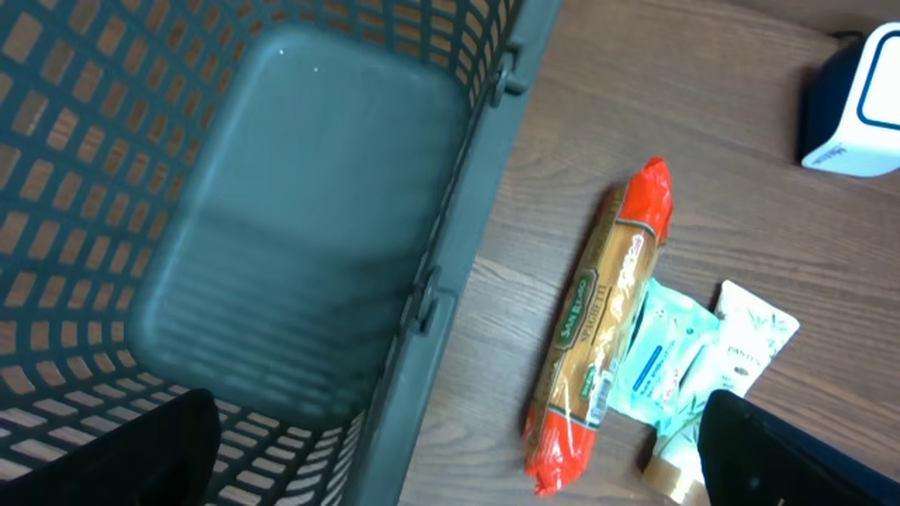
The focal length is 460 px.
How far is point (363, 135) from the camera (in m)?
0.447
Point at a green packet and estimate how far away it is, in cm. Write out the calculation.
Position in the image: (677, 328)
Edges: (629, 416), (689, 297)
Apparent size = sqrt((689 - 629)^2 + (416 - 297)^2) = 133 px
True size ≈ 12.6 cm
Distance from the camera = focal length * true size / apparent size = 460 * 12.6 / 133 = 43.6 cm
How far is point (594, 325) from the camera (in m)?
0.395
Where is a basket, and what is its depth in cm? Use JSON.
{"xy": [258, 145], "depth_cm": 44.1}
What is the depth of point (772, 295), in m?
0.467
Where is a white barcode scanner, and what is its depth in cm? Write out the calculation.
Position in the image: (851, 135)
Edges: (850, 45), (850, 173)
Apparent size = 173 - 45 = 128 px
True size ≈ 12.7 cm
Distance from the camera = focal length * true size / apparent size = 460 * 12.7 / 128 = 45.6 cm
